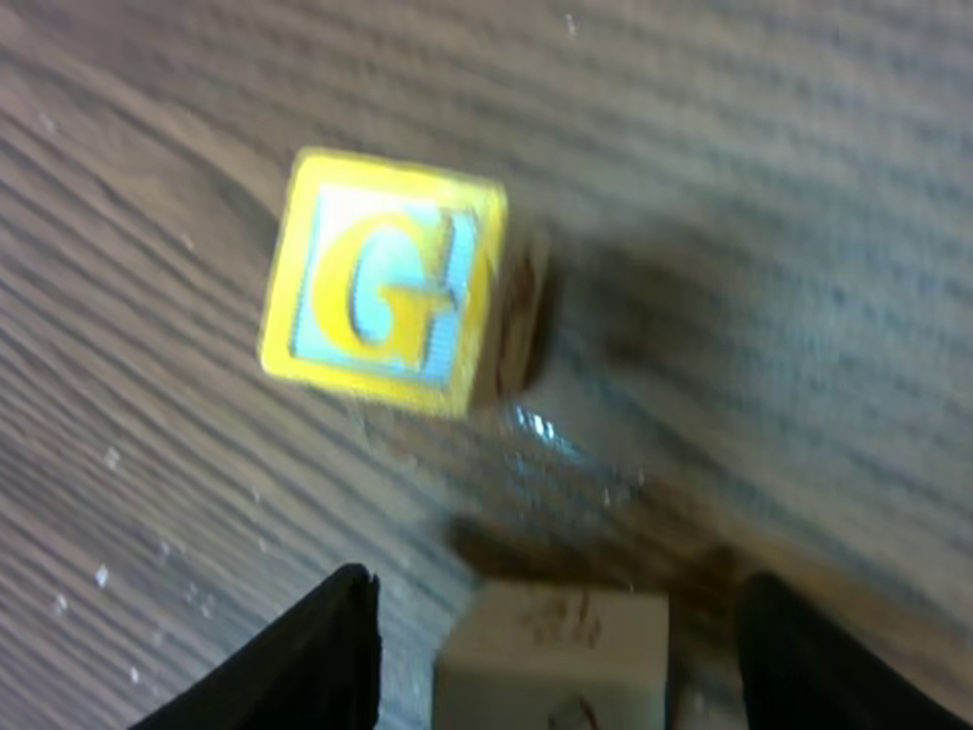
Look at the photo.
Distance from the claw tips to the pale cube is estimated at 1 cm.
